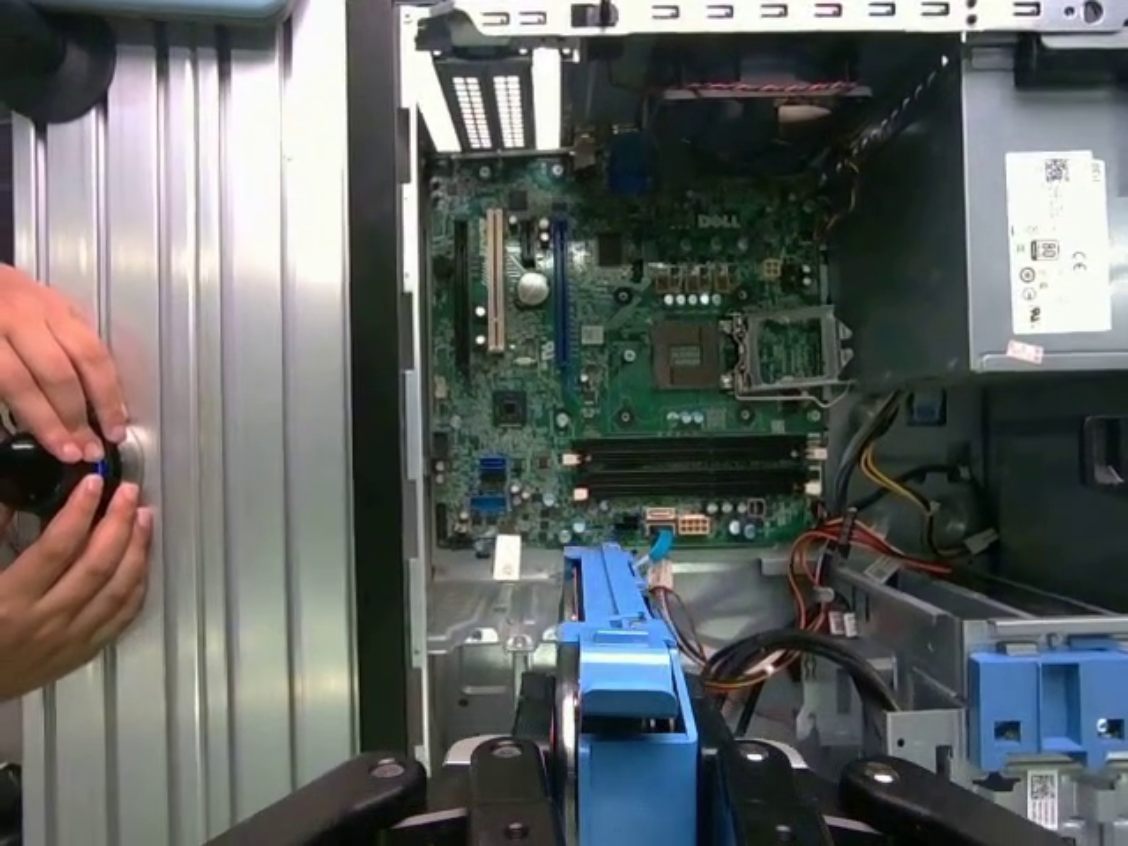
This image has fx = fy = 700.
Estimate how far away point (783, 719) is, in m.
0.448
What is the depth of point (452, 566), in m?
0.436
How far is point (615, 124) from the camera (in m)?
0.386
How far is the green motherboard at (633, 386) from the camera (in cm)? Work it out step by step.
Actual span: about 21.7 cm
Endpoints: (632, 197), (634, 544)
Span in pixels = sqrt((634 - 632)^2 + (544 - 197)^2) = 347 px
Depth = focal length * actual span / span in pixels = 700 * 21.7 / 347 = 43.8 cm
